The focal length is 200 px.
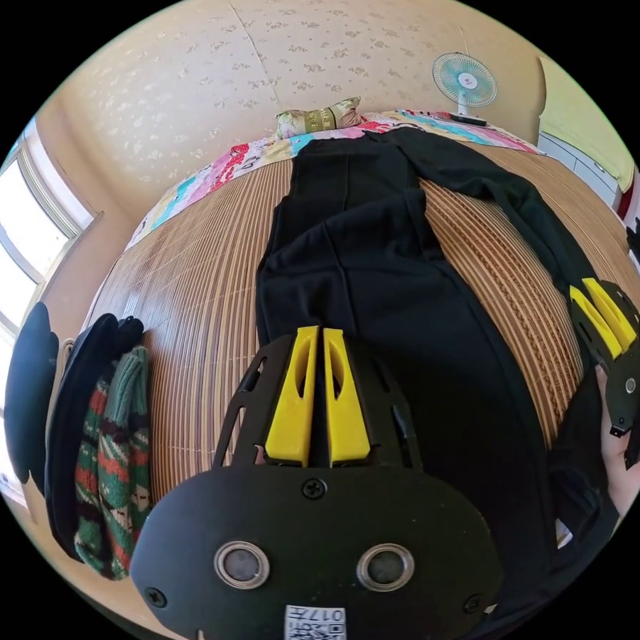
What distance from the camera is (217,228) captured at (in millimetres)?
506

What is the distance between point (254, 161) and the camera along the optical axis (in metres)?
0.859

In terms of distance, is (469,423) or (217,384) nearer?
(469,423)

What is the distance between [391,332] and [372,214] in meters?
0.179

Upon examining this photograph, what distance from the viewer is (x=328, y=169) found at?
0.506m

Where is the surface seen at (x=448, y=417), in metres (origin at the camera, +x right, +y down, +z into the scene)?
(0.126, 0.093, 0.157)

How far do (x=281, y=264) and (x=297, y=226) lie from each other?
9.2cm

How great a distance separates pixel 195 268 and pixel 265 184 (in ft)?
1.263

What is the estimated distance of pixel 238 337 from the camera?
0.281m

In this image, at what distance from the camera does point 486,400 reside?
0.149 m

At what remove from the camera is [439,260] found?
0.248 metres

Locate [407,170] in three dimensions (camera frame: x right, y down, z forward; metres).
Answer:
(0.222, -0.391, 0.408)

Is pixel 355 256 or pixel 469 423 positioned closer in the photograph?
pixel 469 423

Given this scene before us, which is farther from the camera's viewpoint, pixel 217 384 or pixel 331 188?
pixel 331 188

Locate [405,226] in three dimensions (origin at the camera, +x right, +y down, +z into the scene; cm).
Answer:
(12.4, -13.9, 26.2)

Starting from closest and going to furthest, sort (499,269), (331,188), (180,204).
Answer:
(499,269) → (331,188) → (180,204)

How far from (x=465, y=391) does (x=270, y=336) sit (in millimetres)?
236

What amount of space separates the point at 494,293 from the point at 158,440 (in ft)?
1.848

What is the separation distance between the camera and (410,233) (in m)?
0.263

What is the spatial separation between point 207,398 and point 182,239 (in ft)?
1.987

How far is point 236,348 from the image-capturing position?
0.894ft

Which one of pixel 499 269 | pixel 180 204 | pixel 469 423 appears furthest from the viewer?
pixel 180 204

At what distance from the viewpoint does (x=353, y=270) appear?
0.902 feet
